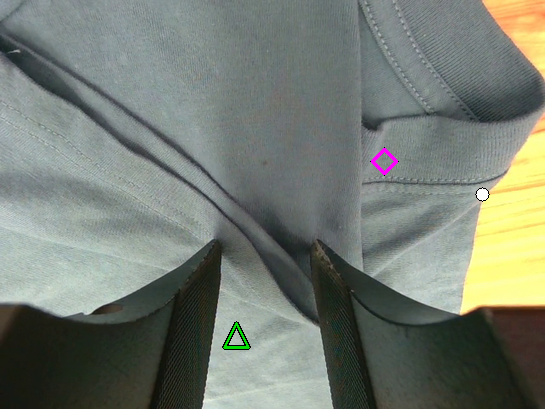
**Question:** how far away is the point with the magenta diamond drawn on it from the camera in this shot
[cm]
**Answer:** 13.1

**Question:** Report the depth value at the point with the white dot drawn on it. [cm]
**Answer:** 12.9

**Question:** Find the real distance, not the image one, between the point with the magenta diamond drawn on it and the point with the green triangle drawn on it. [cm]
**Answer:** 12.7

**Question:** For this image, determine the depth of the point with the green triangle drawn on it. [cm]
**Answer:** 18.9

